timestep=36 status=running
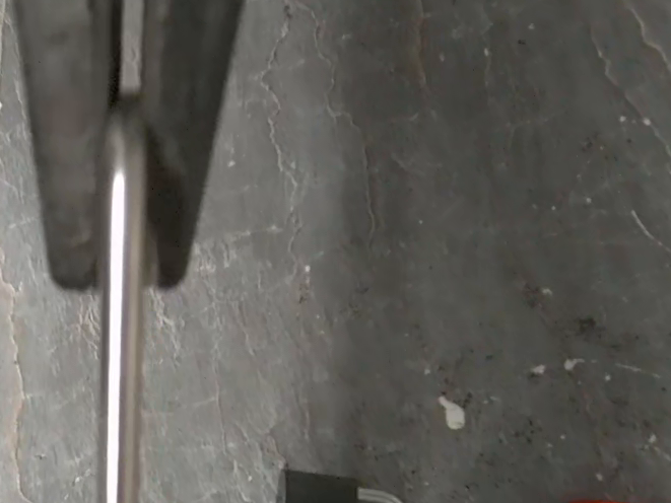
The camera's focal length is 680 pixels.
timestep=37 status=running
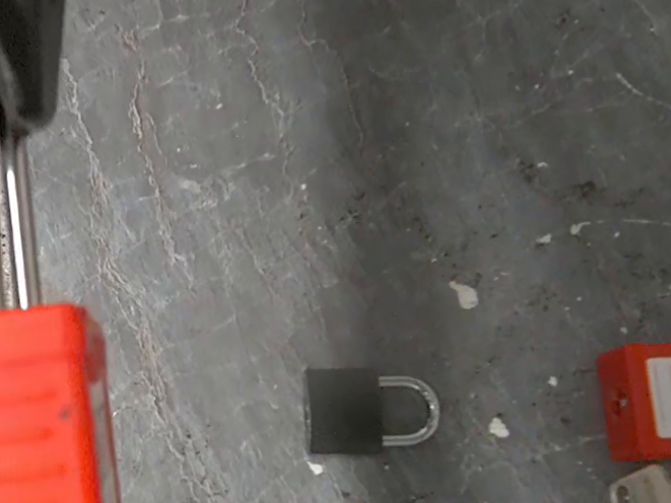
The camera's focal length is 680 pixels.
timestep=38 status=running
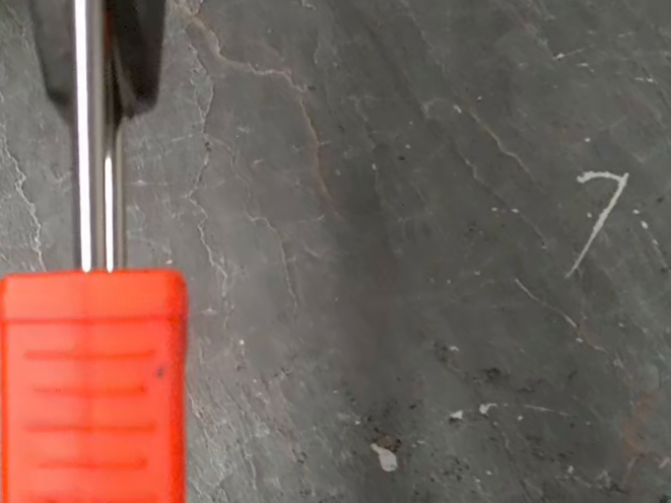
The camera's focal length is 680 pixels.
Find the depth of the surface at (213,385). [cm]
From where the picture was taken, the surface at (213,385) is about 30.6 centimeters away.
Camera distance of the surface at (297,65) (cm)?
The range from the camera to the surface at (297,65) is 41.5 centimeters.
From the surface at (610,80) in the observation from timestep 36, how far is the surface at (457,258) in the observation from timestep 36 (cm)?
The surface at (610,80) in the observation from timestep 36 and the surface at (457,258) in the observation from timestep 36 are 9.9 centimeters apart.
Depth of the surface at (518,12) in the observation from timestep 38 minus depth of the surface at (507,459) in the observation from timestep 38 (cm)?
Along the viewing axis, the surface at (518,12) in the observation from timestep 38 lies beyond the surface at (507,459) in the observation from timestep 38 by 14.4 centimeters.
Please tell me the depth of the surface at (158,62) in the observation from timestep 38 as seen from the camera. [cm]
From where the picture was taken, the surface at (158,62) in the observation from timestep 38 is about 9.6 centimeters away.
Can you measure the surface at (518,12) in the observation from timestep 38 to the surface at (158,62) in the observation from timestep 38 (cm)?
The distance separating the surface at (518,12) in the observation from timestep 38 and the surface at (158,62) in the observation from timestep 38 is roughly 40.2 centimeters.
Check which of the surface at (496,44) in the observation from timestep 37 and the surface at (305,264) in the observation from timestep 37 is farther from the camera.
Comparing the surface at (496,44) in the observation from timestep 37 with the surface at (305,264) in the observation from timestep 37, the object at greater depth is the surface at (496,44) in the observation from timestep 37.
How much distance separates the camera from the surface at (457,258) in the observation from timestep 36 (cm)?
Relative to the camera, the surface at (457,258) in the observation from timestep 36 sits at a depth of 31.5 centimeters.
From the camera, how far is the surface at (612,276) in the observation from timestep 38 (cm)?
The distance from the camera to the surface at (612,276) in the observation from timestep 38 is 38.7 centimeters.
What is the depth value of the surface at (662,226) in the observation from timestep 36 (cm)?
The surface at (662,226) in the observation from timestep 36 is at a depth of 34.3 centimeters.
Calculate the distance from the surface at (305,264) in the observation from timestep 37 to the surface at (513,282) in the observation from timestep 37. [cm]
A straight line from the surface at (305,264) in the observation from timestep 37 to the surface at (513,282) in the observation from timestep 37 would be 8.3 centimeters long.
